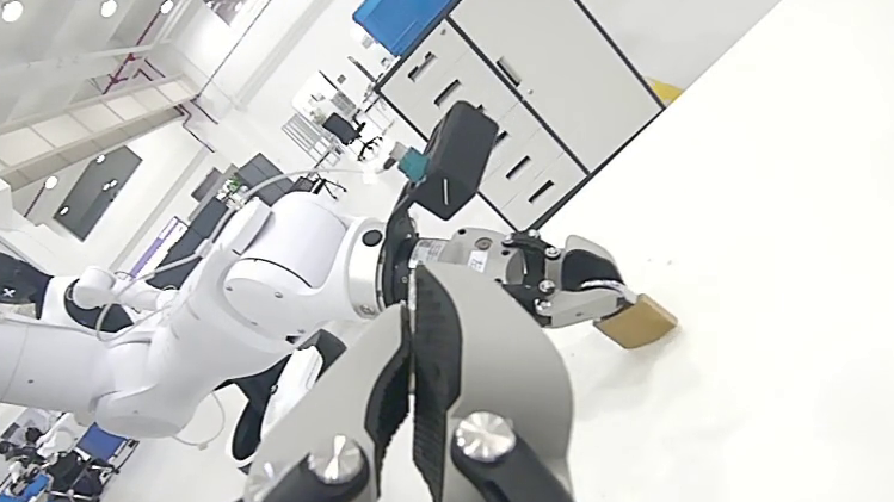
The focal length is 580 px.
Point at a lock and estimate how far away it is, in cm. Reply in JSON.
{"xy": [646, 321], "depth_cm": 37.5}
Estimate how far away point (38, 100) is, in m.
5.101
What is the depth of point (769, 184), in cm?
39.2
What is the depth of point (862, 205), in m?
0.318
